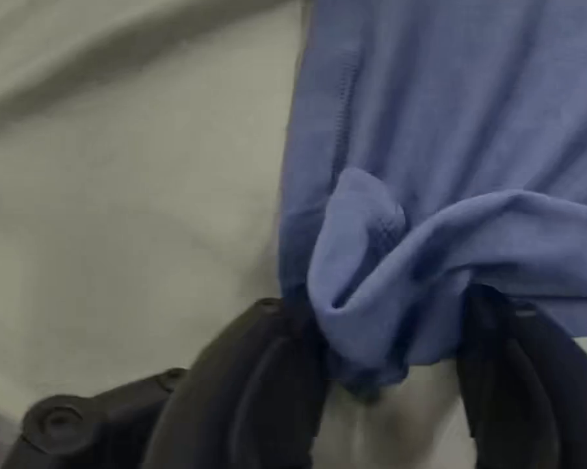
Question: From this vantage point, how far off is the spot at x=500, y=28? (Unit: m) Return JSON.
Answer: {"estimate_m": 0.134}

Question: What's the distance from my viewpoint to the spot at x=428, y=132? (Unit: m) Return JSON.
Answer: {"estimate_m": 0.131}

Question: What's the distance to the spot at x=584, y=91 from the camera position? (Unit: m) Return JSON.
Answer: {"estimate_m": 0.125}

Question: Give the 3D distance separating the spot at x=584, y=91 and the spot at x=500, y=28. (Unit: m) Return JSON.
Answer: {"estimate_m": 0.053}

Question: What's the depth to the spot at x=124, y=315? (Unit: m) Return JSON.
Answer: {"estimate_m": 0.108}

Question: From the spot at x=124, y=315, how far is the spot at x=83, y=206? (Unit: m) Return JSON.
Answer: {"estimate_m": 0.035}

